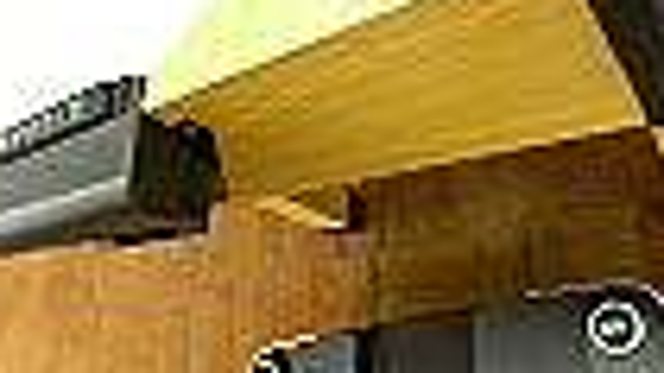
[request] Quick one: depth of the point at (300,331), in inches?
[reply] 48.7 inches
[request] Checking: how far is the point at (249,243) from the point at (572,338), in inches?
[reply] 38.1 inches
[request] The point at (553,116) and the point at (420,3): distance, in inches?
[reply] 3.9 inches
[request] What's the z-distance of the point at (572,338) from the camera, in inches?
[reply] 23.3 inches
